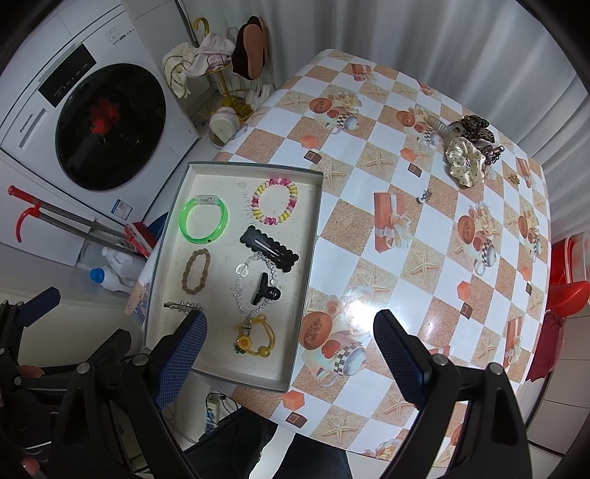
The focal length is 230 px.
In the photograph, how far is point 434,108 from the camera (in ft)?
1.20

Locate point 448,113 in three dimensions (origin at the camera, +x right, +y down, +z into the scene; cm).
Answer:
(37.5, -32.5, 36.1)

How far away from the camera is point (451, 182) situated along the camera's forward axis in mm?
317

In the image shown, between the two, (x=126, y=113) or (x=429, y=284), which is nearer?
(x=429, y=284)

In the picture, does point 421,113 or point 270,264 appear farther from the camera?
point 421,113

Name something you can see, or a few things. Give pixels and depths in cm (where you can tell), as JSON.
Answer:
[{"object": "black scalloped snap clip", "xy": [269, 249], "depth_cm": 29.8}, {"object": "clear bead chain", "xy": [238, 291]}, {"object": "leopard-print scrunchie", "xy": [476, 127]}, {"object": "cream dotted scrunchie", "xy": [465, 162], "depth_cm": 28.5}, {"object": "sunflower", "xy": [245, 342], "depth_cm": 27.4}, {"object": "pink-and-yellow bead bracelet", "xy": [274, 202]}]

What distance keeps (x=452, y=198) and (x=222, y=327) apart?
1.370ft

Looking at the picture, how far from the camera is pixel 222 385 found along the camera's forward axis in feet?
0.88

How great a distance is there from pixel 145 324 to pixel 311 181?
31.3 centimetres

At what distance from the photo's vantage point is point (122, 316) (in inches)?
28.16

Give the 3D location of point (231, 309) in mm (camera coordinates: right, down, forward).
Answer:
(-77, 77, 288)

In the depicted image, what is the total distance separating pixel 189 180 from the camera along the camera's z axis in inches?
12.80

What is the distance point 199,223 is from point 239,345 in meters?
0.18

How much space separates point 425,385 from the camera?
62 millimetres

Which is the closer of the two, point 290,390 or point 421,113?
point 290,390

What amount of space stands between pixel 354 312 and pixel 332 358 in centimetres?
6.7

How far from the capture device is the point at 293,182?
326mm

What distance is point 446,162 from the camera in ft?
1.07
